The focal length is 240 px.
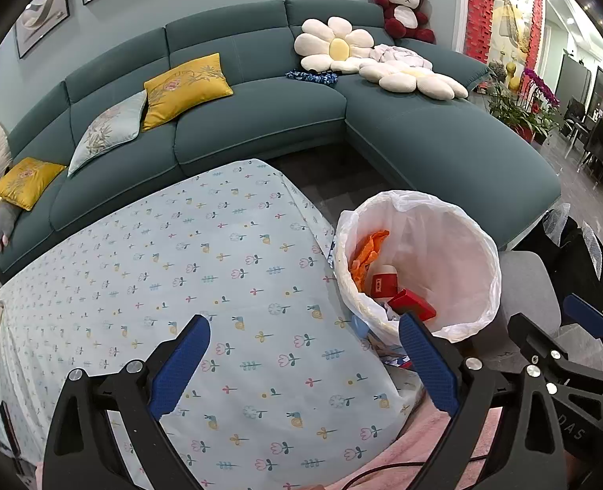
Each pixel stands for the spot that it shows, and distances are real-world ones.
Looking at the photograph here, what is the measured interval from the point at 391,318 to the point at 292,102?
0.831 m

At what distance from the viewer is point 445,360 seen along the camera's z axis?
6.9cm

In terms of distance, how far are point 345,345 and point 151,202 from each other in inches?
18.31

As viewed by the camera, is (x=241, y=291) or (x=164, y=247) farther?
(x=164, y=247)

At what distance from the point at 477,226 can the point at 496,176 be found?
14.08 inches

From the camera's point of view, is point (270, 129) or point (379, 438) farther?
point (270, 129)

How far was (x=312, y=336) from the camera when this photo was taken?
27.4 centimetres

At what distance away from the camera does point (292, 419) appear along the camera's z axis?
0.216 metres

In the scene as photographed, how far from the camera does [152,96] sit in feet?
2.745

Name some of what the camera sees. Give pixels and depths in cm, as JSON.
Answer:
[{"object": "white liner", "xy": [475, 232], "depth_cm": 31.7}, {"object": "flowered tablecloth", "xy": [163, 272], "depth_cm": 34.1}]

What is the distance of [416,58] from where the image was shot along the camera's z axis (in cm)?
100.8

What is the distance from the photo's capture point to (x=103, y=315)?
11.59 inches

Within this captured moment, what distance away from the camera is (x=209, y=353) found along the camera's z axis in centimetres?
26.5

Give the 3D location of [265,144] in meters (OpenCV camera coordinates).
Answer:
(-0.136, -0.377, 0.859)

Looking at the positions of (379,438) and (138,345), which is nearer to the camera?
(379,438)

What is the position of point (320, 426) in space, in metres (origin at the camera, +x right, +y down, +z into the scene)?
(0.020, 0.195, 0.209)

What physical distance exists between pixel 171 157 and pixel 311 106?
1.837 feet

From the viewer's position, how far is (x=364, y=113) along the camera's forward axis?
30.57 inches
